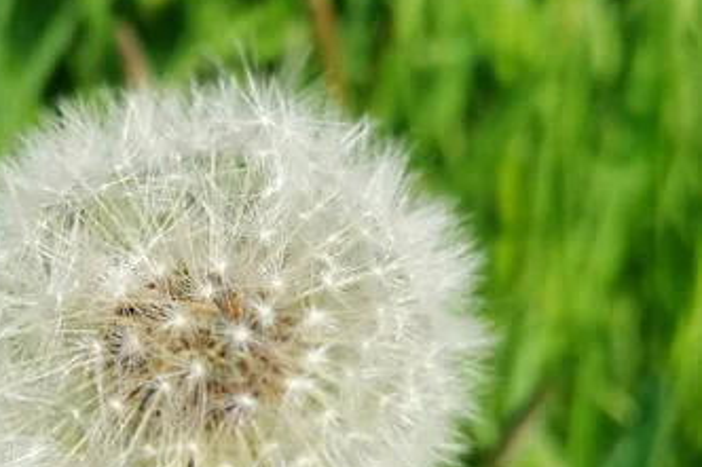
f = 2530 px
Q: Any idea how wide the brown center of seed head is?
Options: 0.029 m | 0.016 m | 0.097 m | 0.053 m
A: 0.016 m
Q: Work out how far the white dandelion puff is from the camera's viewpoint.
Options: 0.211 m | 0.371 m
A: 0.211 m
